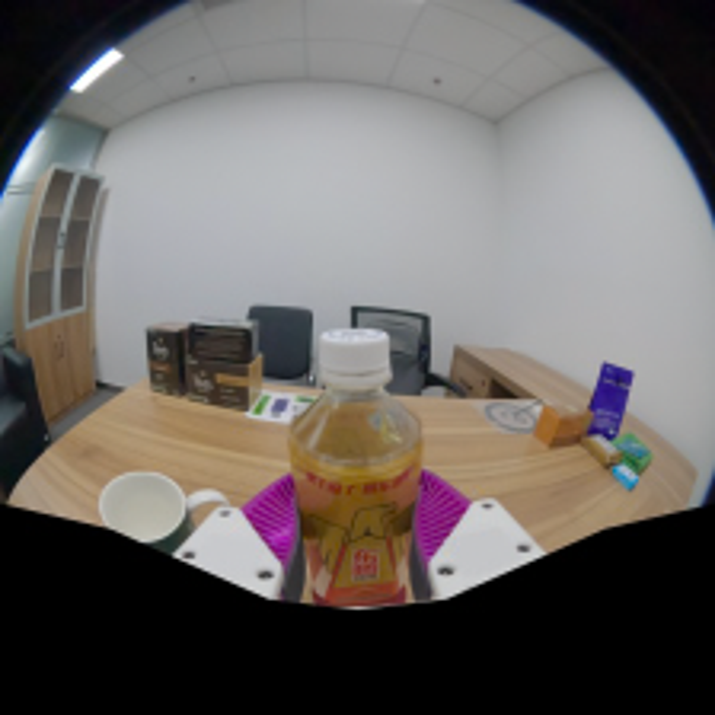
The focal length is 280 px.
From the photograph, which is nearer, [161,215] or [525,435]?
[525,435]

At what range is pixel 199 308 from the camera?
1526 mm

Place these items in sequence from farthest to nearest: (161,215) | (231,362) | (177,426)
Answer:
(161,215) → (231,362) → (177,426)

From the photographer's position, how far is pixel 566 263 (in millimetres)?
1080

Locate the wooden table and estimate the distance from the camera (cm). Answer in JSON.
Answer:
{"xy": [448, 448], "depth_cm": 47.1}

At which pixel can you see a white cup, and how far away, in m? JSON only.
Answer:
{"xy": [145, 505], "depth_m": 0.165}

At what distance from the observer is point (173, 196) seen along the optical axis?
4.247 feet

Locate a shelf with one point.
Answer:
[55,272]

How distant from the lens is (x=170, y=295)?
58.04 inches

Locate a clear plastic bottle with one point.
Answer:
(355,464)

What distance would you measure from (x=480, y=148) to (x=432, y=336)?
4.881ft

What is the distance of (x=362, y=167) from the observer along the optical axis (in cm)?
143.3

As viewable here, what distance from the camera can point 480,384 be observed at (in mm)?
1169

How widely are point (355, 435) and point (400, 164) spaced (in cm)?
185.9

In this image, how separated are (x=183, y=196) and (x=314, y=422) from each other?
1973 mm

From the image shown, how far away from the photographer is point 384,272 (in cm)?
162.3

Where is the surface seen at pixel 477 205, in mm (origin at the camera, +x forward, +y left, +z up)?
(1570, -800, 1019)

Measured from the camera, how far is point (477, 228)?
1.612 metres

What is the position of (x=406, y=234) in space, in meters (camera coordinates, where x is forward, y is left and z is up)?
(1.578, -0.291, 0.742)

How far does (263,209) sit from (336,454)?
1717 millimetres

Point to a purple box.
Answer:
[611, 400]

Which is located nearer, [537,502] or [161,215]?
[537,502]
